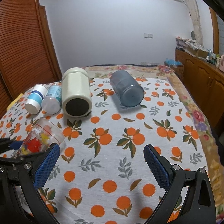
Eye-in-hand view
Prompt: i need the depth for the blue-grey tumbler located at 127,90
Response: Estimated at 23.0 centimeters.

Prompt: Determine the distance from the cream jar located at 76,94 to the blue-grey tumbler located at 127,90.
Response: approx 11.0 centimeters

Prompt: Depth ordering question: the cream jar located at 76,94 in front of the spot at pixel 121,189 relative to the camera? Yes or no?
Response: No.

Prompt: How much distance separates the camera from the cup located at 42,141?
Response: About 13.8 centimeters from the camera.

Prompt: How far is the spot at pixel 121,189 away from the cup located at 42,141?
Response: About 14.4 centimeters, straight-line.

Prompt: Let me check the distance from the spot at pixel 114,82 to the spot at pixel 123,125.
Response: Roughly 12.4 centimeters in a straight line.

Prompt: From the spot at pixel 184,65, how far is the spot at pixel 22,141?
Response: 210.8 centimeters or so.

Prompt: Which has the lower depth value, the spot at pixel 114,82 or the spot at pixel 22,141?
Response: The spot at pixel 22,141, by the look of it.

